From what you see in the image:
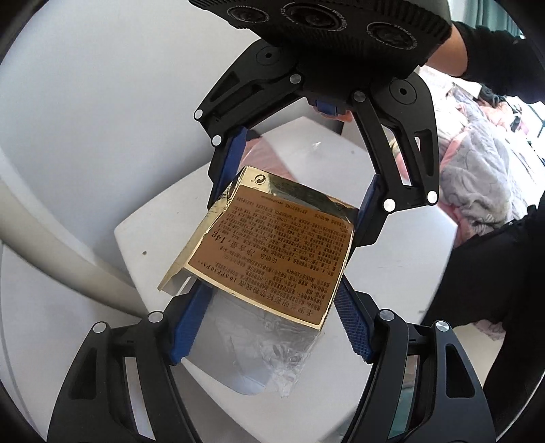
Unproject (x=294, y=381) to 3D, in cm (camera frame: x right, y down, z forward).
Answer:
(1.9, 13.4, 14.2)

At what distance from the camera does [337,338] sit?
168mm

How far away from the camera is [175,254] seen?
212mm

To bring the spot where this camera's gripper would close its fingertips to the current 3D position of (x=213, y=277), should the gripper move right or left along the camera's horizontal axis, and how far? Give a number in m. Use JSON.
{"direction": "left", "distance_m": 0.027}

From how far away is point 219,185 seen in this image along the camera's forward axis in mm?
125

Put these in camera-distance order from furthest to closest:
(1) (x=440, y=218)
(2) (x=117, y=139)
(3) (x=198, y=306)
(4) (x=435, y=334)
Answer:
(1) (x=440, y=218), (2) (x=117, y=139), (3) (x=198, y=306), (4) (x=435, y=334)

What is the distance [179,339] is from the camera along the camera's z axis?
0.212 ft

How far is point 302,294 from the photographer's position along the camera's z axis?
86 millimetres

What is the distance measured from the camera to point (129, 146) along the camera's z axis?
8.89 inches

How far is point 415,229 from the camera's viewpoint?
0.241m

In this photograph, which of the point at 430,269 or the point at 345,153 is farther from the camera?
the point at 345,153

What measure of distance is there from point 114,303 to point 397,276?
0.390 m

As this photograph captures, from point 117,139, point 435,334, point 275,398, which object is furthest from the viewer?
point 117,139

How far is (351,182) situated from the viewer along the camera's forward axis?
283mm

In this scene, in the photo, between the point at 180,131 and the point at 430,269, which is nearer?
the point at 430,269

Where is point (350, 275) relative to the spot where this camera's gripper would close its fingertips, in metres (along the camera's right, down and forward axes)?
(0.082, 0.019, 0.074)

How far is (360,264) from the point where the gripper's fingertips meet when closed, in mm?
126

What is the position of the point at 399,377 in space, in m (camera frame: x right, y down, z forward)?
(0.037, 0.044, 0.040)

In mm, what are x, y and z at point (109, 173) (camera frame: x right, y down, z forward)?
(-227, -70, 223)

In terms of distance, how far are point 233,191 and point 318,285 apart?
68mm

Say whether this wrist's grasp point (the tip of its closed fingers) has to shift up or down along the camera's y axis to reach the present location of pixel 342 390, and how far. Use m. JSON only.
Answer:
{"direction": "down", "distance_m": 0.116}

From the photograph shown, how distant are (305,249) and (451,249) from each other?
0.919 ft

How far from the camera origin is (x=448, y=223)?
24.9 centimetres

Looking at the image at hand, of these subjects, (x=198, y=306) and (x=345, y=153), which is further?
(x=345, y=153)

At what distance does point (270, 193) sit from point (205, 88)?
0.246 m

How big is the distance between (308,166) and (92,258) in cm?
37.2

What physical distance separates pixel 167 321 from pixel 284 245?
0.202ft
